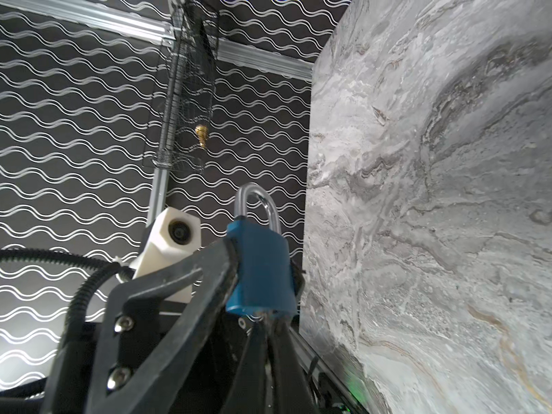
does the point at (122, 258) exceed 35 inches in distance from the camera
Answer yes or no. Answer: no
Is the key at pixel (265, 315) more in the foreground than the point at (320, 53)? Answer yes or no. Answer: yes
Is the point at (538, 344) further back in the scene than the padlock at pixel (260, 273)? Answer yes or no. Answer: yes
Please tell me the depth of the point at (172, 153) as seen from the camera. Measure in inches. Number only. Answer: 24
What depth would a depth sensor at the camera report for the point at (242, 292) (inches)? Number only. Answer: 3
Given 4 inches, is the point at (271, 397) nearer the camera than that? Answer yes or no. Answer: yes
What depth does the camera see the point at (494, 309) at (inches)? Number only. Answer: 8
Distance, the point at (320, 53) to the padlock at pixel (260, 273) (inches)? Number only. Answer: 28
